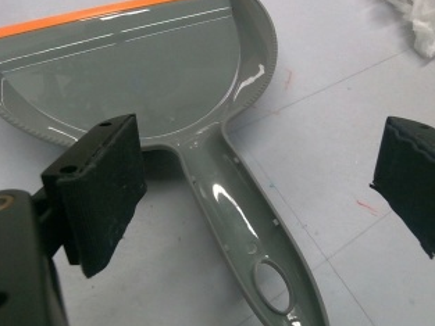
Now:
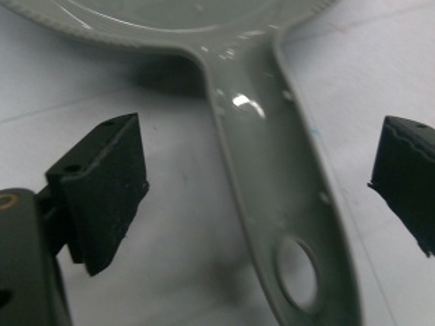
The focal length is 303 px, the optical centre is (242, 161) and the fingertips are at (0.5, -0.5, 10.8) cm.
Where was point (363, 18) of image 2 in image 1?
[289, 102]
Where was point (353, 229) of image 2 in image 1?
[320, 254]
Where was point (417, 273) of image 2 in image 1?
[383, 282]
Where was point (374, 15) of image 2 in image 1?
[297, 99]
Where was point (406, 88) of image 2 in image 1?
[332, 141]
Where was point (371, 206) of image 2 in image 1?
[331, 233]
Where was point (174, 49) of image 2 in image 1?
[157, 145]
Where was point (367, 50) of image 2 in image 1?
[297, 122]
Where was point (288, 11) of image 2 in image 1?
[227, 111]
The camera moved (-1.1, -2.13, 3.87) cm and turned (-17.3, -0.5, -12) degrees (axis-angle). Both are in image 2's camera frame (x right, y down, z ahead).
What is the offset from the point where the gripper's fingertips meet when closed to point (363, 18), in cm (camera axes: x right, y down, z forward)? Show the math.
Match in image 1: (289, 102)
Lens distortion: small
Corrected for the turn = (289, 102) rotated by (17.3, 0.5, 12) degrees = (320, 12)
Shift in x = 320 - 363 = -43 px
Pixels from centre = 320 - 242 = 78 px
Depth = (focal length * move right - pixels from centre * move ahead) / shift = (303 * (-1.1) - 78 * 3.87) / (-43) = (-333.3 - 301.86) / (-43) = -635.16 / (-43) = 14.8 cm
Right of the camera = (x - centre x) * depth / focal length = (363 - 242) * 14.8 / 303 = 5.9 cm
Down from the camera = (y - centre y) * depth / focal length = (18 - 161) * 14.8 / 303 = -7.0 cm
Offset = (right, down, depth) - fingertips = (5.9, -7.0, 14.8) - (0.5, -0.5, 10.8) = (5.4, -6.5, 4.0) cm
Would closing now pinch that exact spot? no
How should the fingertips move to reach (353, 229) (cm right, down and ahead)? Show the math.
Match in image 1: (320, 254)
Lens distortion: small
Corrected for the turn = (320, 254) rotated by (17.3, 0.5, 12) degrees = (308, 174)
Shift in y = 174 - 229 = -55 px
Pixels from centre = 174 - 161 = 13 px
Depth = (focal length * move down - pixels from centre * move ahead) / shift = (303 * (-2.13) - 13 * 3.87) / (-55) = (-645.39 - 50.31) / (-55) = -695.7 / (-55) = 12.6 cm
Right of the camera = (x - centre x) * depth / focal length = (353 - 242) * 12.6 / 303 = 4.6 cm
Down from the camera = (y - centre y) * depth / focal length = (229 - 161) * 12.6 / 303 = 2.8 cm
Offset = (right, down, depth) - fingertips = (4.6, 2.8, 12.6) - (0.5, -0.5, 10.8) = (4.1, 3.3, 1.8) cm
Would closing now pinch that exact spot? no
